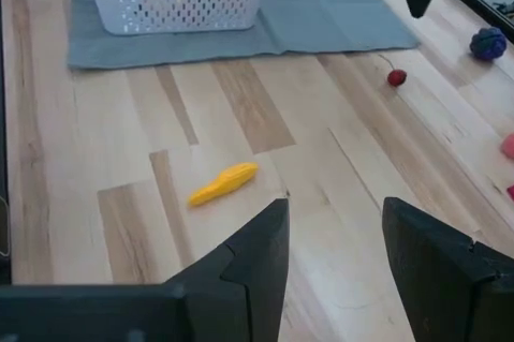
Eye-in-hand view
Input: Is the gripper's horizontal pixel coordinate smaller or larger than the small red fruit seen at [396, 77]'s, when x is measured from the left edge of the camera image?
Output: Smaller.
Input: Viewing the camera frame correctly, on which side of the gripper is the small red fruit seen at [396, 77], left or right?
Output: Right.
